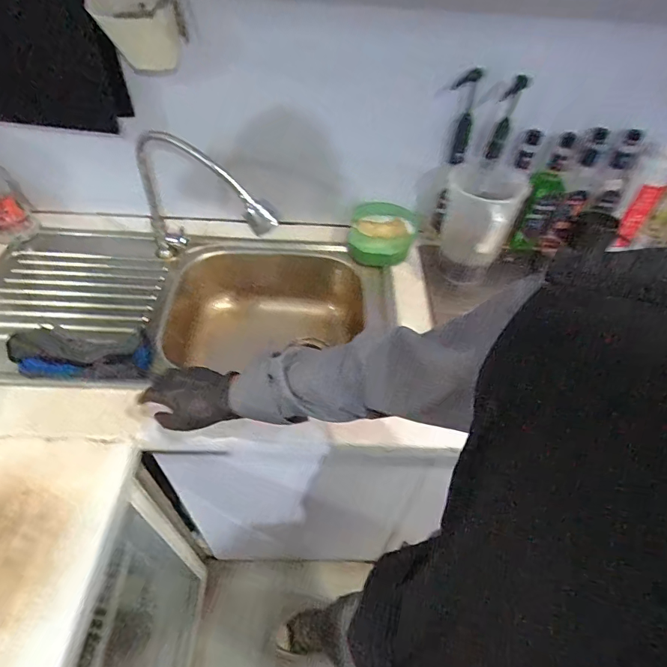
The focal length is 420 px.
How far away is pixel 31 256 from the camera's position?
3.065 ft

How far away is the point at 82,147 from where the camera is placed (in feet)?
2.94

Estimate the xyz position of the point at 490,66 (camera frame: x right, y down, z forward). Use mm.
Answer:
(274, -466, 738)

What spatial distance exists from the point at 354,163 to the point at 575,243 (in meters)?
0.57

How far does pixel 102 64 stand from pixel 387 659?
3.304 feet

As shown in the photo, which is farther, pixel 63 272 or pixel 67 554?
pixel 63 272

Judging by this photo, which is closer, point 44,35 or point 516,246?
point 44,35

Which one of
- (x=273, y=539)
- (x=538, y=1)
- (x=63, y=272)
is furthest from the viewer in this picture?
(x=273, y=539)

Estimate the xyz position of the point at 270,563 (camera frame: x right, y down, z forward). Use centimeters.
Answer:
(-20.1, 72.7, 134.0)

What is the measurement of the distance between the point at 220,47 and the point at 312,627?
4.848ft

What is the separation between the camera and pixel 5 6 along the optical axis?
2.281 ft

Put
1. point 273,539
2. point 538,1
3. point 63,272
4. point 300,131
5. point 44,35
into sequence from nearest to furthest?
point 538,1 < point 44,35 < point 63,272 < point 300,131 < point 273,539

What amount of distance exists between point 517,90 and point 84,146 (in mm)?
874

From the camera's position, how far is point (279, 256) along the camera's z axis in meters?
0.98

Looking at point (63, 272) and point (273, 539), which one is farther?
point (273, 539)

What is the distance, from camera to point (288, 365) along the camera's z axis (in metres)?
0.54

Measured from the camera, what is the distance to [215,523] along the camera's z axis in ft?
3.41

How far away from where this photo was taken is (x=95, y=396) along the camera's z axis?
71.2 centimetres

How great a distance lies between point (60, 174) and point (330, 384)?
885 mm

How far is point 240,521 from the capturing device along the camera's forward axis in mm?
1028

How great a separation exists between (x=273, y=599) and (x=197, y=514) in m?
0.53

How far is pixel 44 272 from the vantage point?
908 millimetres

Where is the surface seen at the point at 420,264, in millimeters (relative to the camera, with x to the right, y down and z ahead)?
(203, -163, 992)
